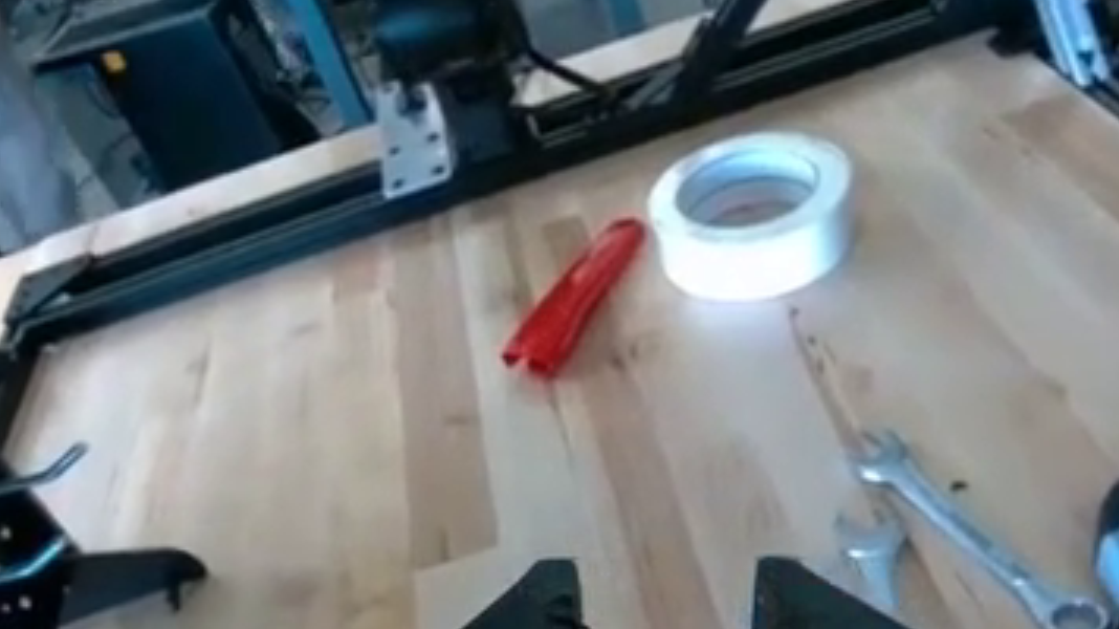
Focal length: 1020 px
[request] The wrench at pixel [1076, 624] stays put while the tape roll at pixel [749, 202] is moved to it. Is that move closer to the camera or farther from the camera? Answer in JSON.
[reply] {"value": "closer"}
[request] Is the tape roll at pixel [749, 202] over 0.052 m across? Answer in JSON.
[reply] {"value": true}
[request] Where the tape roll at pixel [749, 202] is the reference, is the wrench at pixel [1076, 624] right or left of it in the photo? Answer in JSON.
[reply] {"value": "right"}
